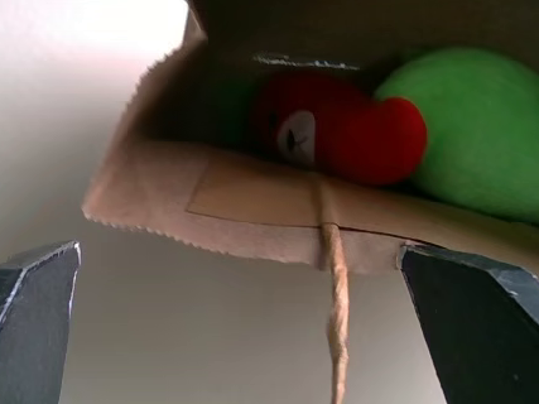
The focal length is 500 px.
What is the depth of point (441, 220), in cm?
13.2
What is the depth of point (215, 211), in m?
0.116
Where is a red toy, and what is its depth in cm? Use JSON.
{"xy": [313, 119], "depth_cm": 18.1}
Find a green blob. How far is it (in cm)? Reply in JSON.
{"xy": [518, 152], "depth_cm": 16.5}
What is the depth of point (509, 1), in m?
0.187
